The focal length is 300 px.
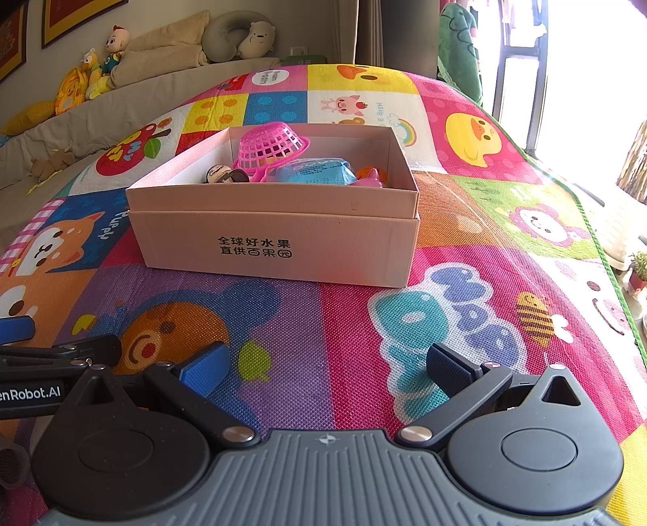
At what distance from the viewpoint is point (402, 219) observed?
164 millimetres

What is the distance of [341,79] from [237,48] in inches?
33.20

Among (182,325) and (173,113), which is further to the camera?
(173,113)

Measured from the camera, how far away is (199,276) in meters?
0.206

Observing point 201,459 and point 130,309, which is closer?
point 201,459

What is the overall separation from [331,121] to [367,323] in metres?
0.362

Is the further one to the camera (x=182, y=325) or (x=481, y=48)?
(x=481, y=48)

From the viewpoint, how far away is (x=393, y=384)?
0.464ft

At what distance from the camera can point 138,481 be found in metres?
0.036

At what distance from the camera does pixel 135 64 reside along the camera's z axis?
2.828 feet

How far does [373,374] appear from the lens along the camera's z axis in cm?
14.7

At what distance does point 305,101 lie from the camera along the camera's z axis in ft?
1.429

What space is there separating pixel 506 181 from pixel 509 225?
15.5 cm

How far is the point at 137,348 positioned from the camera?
153 millimetres

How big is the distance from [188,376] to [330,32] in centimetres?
142.6

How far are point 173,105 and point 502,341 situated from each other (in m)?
1.307

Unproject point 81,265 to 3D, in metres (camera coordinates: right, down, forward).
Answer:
(-0.236, -0.008, 0.219)

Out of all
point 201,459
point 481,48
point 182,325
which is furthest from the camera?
point 481,48

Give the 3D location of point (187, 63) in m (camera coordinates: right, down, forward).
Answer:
(-0.567, -0.854, 0.908)

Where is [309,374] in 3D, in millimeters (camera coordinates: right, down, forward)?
(-9, 51, 147)

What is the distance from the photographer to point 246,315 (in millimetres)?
178

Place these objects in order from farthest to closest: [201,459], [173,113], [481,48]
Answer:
[481,48]
[173,113]
[201,459]

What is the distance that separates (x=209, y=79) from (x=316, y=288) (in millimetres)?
1168
